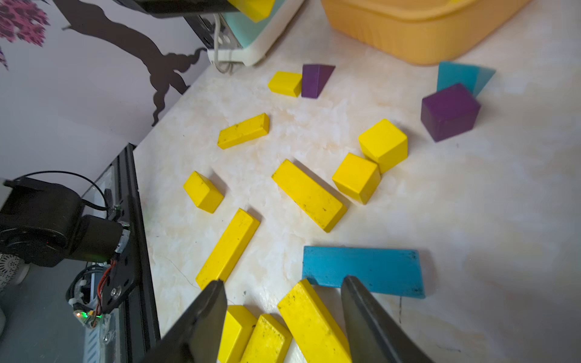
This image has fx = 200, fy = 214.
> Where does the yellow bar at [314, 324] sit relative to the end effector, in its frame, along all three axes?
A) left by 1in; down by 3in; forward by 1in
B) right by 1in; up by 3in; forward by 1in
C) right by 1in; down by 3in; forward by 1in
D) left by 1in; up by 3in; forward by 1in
C)
